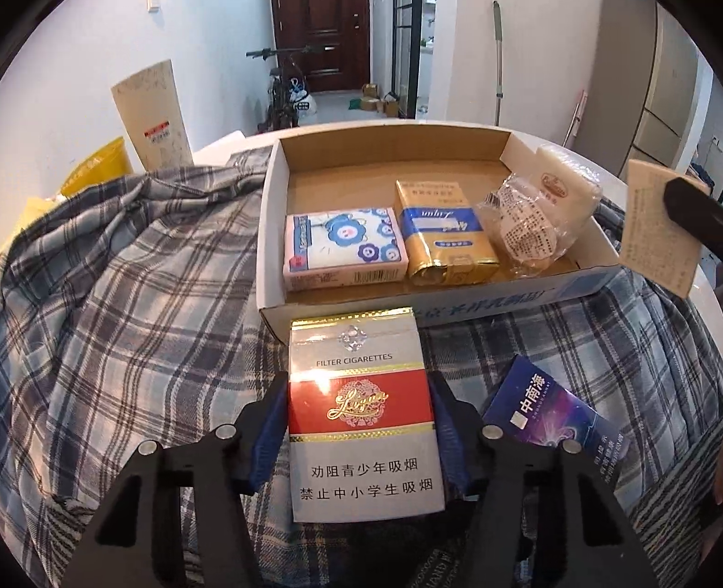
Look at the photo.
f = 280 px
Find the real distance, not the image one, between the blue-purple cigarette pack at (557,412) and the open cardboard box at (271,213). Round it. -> roughly 8in
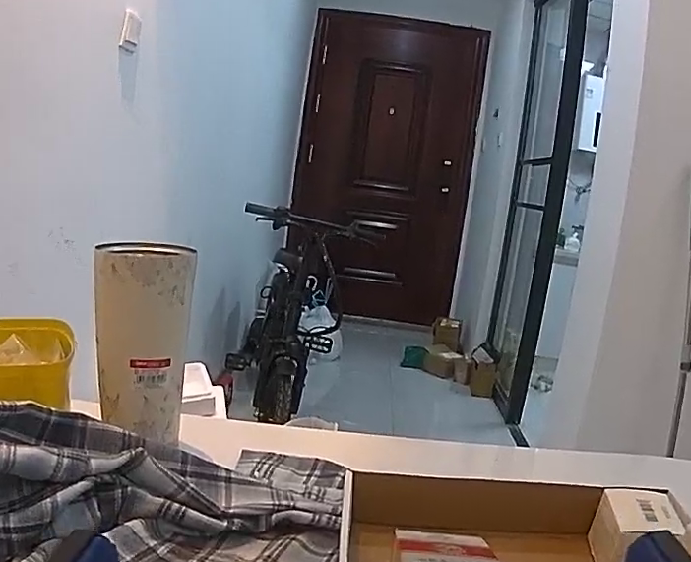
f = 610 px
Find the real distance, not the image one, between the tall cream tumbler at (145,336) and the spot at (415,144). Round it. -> roughly 152in
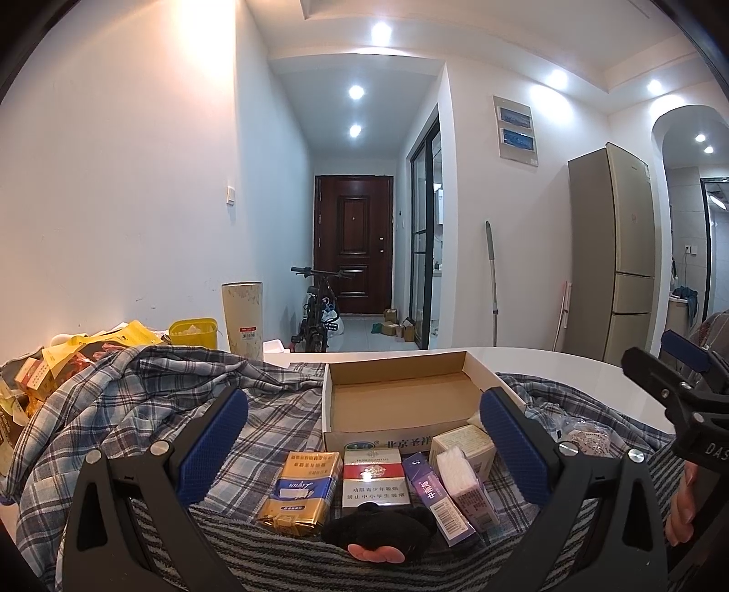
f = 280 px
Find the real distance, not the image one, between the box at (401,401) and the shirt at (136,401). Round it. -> roughly 15in
